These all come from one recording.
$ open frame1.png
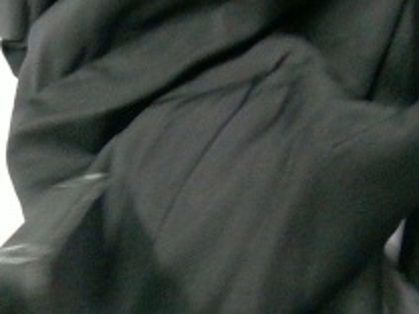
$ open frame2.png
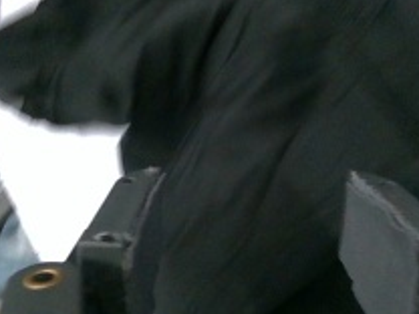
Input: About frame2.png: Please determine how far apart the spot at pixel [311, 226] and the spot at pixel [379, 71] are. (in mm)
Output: The estimated distance from the spot at pixel [379, 71] to the spot at pixel [311, 226] is 76 mm.
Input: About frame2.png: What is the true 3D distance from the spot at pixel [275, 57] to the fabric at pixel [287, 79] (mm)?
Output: In the real scene, the spot at pixel [275, 57] and the fabric at pixel [287, 79] are separated by 14 mm, point to point.
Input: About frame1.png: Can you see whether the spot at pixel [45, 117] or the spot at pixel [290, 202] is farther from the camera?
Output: Between the spot at pixel [45, 117] and the spot at pixel [290, 202], the more distant from the lens is the spot at pixel [45, 117].
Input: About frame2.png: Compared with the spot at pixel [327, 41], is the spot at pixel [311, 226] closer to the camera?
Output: Yes.
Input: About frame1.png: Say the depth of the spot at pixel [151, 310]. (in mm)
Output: The z-distance from the camera to the spot at pixel [151, 310] is 71 mm.
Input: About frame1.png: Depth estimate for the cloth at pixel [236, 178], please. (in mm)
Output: The picture puts the cloth at pixel [236, 178] at a depth of 72 mm.
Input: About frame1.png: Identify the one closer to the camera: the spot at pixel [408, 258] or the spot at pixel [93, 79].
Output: Looking at the spot at pixel [408, 258] and the spot at pixel [93, 79], the camera sits closer to the spot at pixel [408, 258].
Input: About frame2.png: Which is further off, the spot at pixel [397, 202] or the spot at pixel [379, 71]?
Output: Of the spot at pixel [397, 202] and the spot at pixel [379, 71], the one with the larger depth is the spot at pixel [379, 71].
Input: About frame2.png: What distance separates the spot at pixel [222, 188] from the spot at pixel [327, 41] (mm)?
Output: Straight-line distance, the spot at pixel [222, 188] to the spot at pixel [327, 41]: 87 mm.
